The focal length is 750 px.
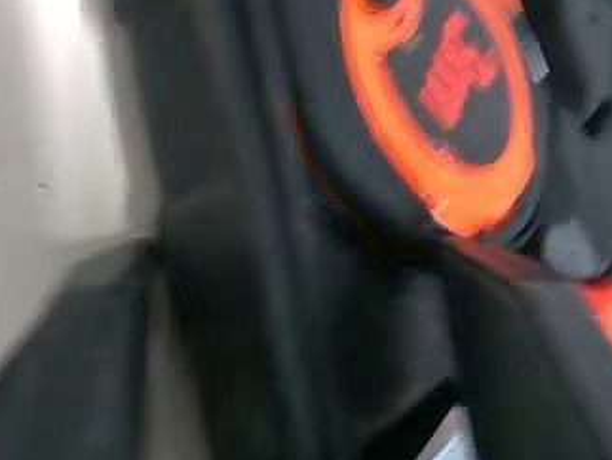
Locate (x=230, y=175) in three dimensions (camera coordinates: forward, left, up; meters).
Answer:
(0.091, 0.009, 0.007)

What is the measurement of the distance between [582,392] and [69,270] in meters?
0.060

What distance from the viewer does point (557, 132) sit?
0.140 meters

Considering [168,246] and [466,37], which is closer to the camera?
[168,246]

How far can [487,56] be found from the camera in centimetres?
12.5

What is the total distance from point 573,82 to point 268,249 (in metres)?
0.083

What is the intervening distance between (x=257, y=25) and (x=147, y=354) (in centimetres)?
4.3

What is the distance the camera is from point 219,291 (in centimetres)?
9.2

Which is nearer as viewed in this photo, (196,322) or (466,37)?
(196,322)

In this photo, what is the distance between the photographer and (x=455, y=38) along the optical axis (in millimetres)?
119

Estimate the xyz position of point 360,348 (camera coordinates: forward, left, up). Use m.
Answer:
(0.098, -0.007, -0.015)

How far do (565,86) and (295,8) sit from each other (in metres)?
0.068

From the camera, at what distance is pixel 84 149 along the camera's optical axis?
9.8 centimetres

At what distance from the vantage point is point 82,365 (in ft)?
0.253

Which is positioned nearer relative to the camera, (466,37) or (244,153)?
(244,153)

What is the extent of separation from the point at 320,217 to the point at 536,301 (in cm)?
2.9

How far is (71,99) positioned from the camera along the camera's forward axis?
9.8 centimetres

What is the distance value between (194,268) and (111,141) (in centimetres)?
2.2

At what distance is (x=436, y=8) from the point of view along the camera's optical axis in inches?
4.64

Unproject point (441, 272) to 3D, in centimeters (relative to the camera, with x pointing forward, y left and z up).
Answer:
(10.4, -1.8, -0.6)

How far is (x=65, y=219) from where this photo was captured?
9.4 centimetres
